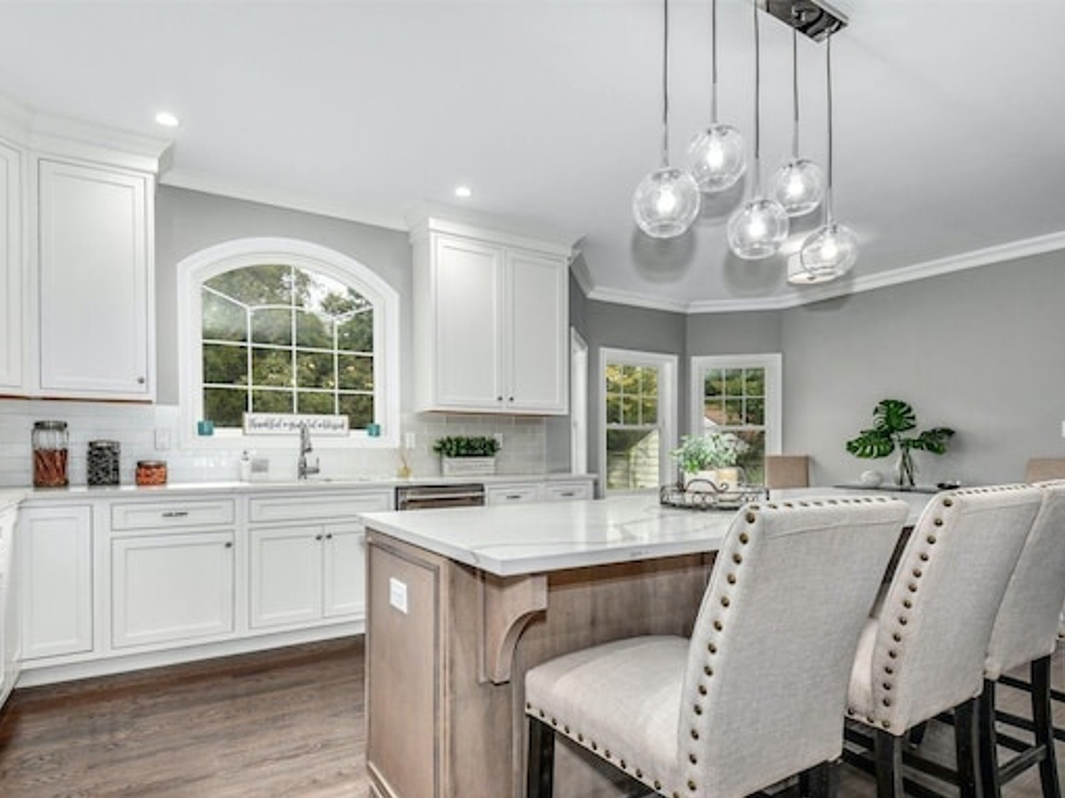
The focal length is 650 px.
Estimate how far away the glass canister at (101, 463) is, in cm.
339.1
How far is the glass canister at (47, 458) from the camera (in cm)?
324.6
